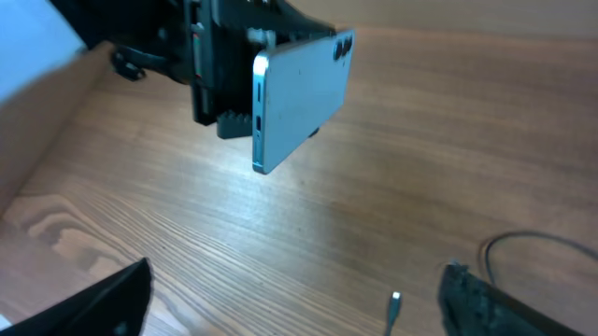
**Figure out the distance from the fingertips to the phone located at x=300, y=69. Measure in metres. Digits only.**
0.129

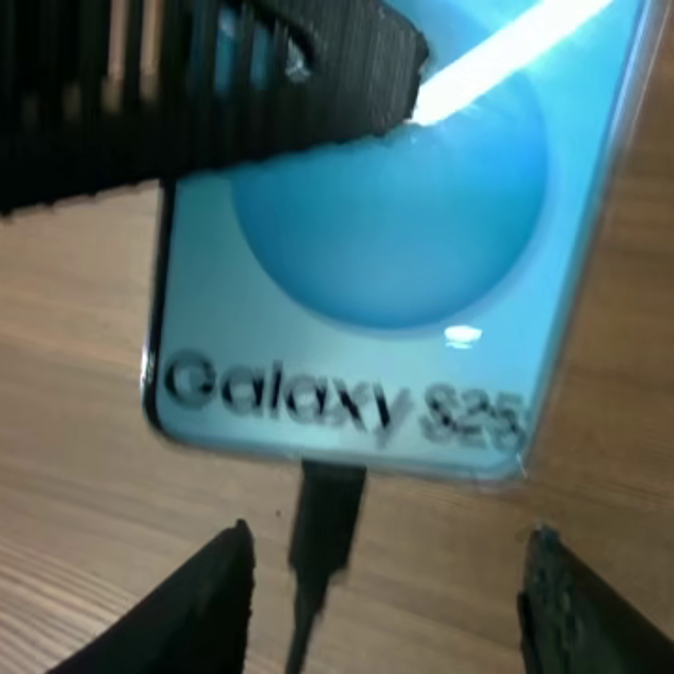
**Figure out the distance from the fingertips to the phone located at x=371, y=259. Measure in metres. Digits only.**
0.048

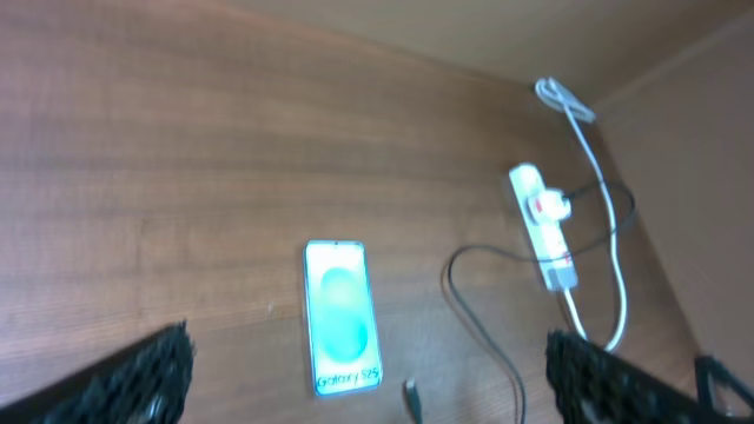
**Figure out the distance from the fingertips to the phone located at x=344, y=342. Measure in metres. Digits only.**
0.295

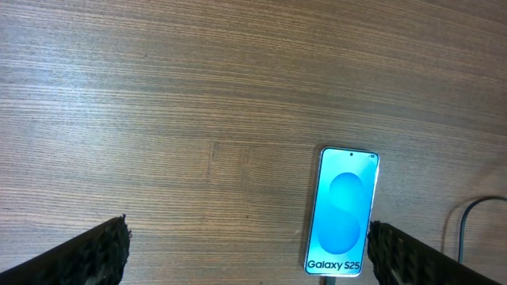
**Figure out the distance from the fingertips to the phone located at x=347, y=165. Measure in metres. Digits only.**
0.217

